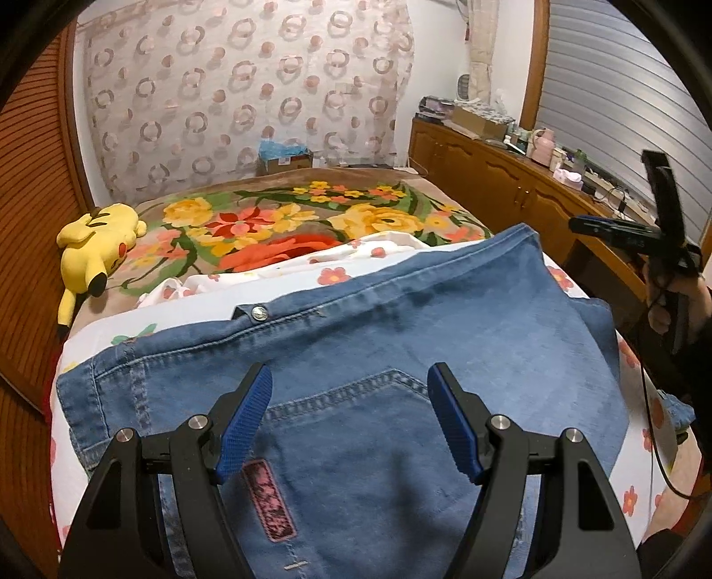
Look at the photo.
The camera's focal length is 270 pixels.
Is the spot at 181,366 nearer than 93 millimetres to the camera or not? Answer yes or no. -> no
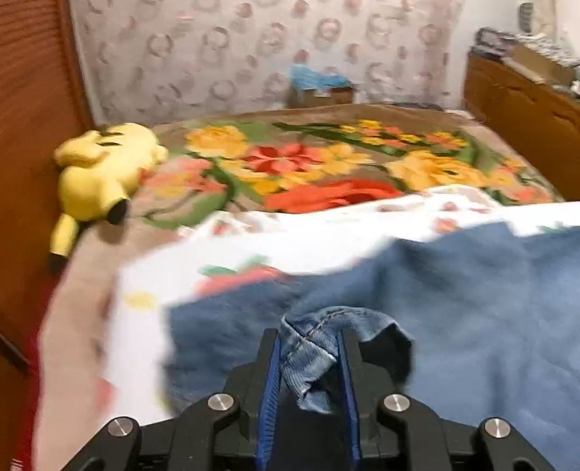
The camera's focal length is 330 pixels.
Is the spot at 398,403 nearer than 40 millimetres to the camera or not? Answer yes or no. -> no
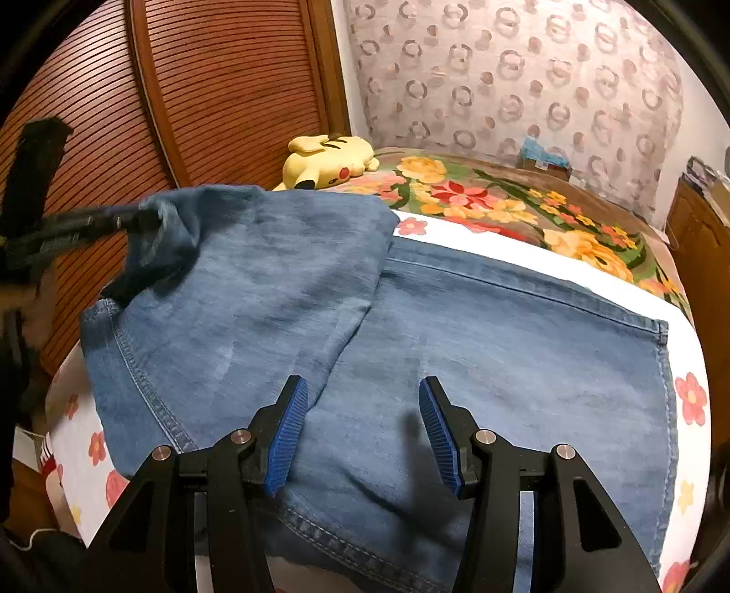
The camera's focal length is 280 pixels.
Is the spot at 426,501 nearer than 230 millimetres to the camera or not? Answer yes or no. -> yes
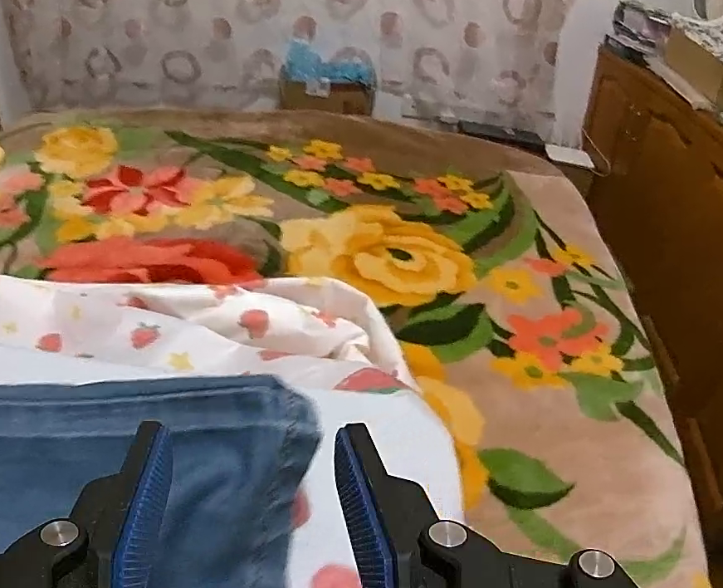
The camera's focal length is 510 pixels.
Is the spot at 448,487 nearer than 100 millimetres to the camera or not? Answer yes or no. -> no
